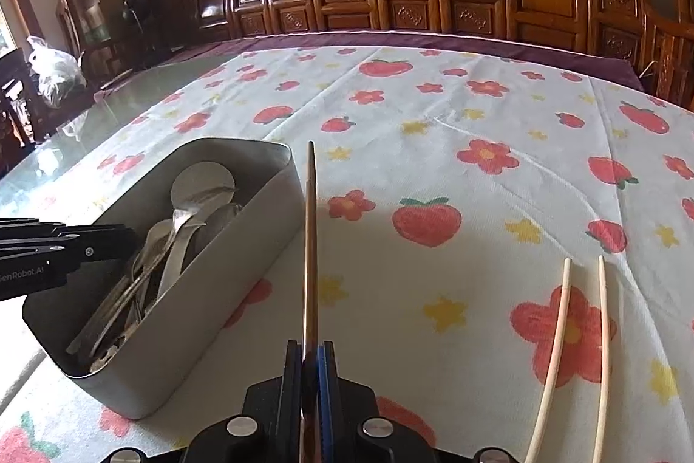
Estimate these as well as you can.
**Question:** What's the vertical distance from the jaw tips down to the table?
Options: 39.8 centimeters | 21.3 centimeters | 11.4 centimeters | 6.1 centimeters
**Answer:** 6.1 centimeters

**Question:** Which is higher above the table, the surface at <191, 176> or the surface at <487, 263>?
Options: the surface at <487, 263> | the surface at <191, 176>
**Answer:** the surface at <191, 176>

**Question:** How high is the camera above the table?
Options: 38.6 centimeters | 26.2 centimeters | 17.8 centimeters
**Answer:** 17.8 centimeters

